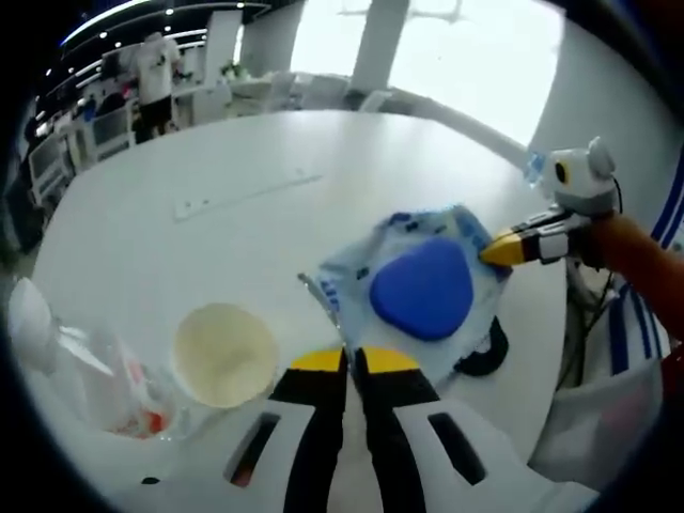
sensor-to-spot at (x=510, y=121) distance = 1.481 m
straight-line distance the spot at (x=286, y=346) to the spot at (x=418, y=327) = 0.128 m
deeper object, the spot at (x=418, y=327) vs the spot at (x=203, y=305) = The spot at (x=203, y=305)
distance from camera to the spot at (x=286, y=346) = 0.196 m
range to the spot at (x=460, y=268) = 0.174 m
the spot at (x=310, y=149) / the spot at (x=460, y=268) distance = 0.502 m
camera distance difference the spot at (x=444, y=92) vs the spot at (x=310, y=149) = 1.291 m
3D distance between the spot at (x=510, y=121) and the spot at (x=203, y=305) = 2.452 m
